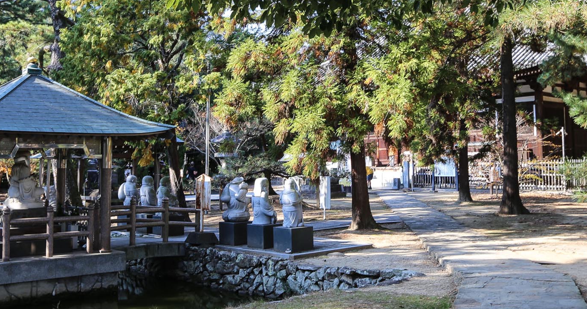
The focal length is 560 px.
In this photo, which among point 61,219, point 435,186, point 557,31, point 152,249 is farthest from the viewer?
point 435,186

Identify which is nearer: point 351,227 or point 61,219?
point 61,219

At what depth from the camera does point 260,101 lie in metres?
13.6

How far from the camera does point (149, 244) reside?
40.4ft

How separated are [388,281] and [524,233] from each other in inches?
224

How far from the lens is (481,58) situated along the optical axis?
20.7m

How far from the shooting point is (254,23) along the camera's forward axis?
14.7m

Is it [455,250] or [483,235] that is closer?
[455,250]

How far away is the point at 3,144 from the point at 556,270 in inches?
371

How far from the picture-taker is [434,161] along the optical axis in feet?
70.2

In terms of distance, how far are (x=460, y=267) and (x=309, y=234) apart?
3312mm

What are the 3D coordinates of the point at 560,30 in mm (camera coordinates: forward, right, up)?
(13908, 6450, 3020)

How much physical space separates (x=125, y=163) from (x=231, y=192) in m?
15.2

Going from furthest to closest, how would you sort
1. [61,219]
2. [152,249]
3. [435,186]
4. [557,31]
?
1. [435,186]
2. [557,31]
3. [152,249]
4. [61,219]

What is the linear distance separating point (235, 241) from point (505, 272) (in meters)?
5.87

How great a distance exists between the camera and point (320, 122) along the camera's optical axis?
40.8 ft

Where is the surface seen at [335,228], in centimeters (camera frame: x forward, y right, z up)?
(1523, 112, -196)

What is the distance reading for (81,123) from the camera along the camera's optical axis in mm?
10632

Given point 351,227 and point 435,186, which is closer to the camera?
point 351,227

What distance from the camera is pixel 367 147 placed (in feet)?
46.1

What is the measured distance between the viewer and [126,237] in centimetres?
1494

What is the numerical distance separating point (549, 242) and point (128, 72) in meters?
11.0

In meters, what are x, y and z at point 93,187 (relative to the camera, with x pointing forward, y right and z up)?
(29.24, -10.52, -1.73)
